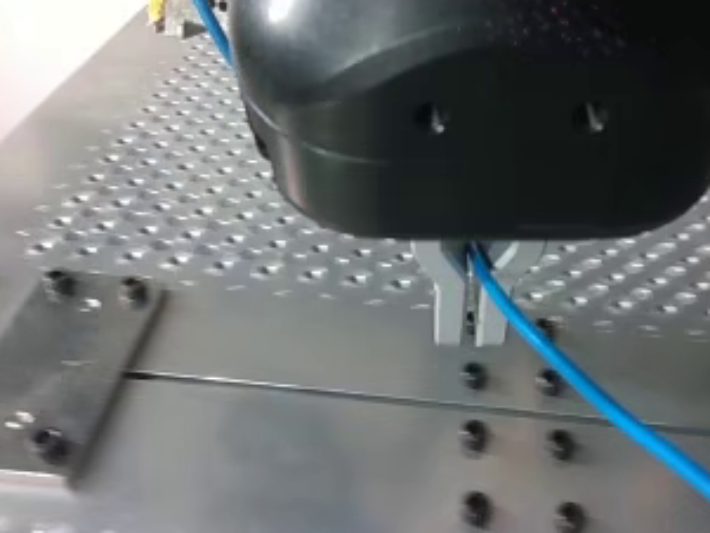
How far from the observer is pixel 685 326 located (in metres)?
0.302

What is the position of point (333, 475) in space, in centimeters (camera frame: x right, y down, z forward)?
(-0.7, 7.0, 23.9)

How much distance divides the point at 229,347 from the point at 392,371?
0.065 meters

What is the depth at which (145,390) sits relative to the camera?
0.269 metres

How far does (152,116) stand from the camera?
1.444 ft

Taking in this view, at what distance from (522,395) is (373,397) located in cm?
5.7

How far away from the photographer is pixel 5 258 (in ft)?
1.079

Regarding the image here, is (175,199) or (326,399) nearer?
(326,399)

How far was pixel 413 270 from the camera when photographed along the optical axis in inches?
13.01

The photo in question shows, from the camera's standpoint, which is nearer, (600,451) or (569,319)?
(600,451)

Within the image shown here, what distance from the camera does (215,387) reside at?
27.0cm

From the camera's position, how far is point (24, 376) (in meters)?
0.268

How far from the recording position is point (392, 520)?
226 mm

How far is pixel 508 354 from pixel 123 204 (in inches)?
8.06

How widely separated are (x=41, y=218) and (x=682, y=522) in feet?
0.998

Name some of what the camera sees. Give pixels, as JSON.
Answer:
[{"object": "cable", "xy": [605, 413]}]

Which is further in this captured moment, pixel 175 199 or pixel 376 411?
pixel 175 199

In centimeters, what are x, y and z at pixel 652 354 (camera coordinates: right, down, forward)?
(12.3, 3.7, 28.8)
